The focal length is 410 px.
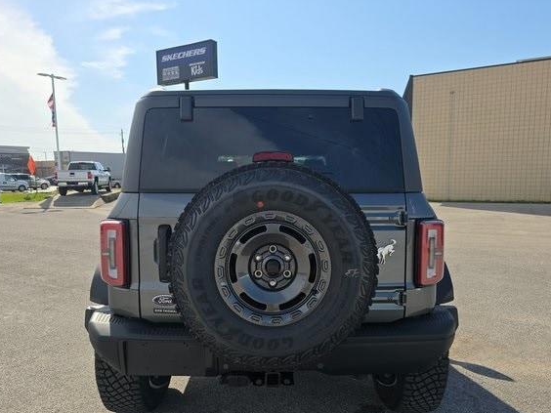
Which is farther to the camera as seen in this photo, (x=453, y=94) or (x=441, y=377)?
(x=453, y=94)

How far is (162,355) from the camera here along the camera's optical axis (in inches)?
84.7

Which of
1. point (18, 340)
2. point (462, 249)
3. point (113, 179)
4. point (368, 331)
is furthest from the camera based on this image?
point (113, 179)

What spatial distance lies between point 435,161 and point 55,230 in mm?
19783

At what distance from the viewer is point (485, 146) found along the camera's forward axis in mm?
22486

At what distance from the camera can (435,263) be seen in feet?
7.67

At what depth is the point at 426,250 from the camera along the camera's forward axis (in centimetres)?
232

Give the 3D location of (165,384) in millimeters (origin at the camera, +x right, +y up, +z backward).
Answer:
(-778, -1259, -2886)

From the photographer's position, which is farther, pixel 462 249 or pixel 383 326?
pixel 462 249

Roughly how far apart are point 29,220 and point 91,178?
407 inches

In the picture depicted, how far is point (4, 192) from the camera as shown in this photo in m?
37.4

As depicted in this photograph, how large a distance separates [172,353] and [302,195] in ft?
3.53

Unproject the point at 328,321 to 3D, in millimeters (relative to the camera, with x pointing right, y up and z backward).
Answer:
(253, -548, -1958)

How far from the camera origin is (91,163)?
25.6m

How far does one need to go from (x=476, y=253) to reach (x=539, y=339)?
16.1ft

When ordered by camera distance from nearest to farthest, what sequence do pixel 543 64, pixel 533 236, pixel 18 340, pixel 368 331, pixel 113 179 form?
pixel 368 331, pixel 18 340, pixel 533 236, pixel 543 64, pixel 113 179

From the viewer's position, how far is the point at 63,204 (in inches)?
835

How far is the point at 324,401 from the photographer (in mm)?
2946

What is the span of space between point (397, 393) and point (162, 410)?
1603mm

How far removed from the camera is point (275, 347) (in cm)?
193

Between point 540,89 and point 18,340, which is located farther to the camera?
point 540,89

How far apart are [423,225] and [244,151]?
1.12m

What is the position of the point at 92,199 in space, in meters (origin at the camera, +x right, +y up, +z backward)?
(-10.11, 0.37, -22.69)
